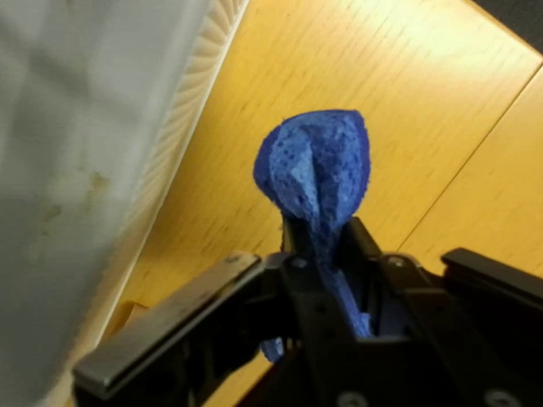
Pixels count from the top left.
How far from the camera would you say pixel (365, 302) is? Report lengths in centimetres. 13.8 centimetres
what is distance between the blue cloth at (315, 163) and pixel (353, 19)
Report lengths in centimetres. 16.7 centimetres
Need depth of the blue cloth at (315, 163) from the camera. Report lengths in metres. 0.149 metres
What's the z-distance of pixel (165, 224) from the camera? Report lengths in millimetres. 303 millimetres
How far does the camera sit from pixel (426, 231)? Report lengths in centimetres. 32.3 centimetres
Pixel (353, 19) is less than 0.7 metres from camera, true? yep
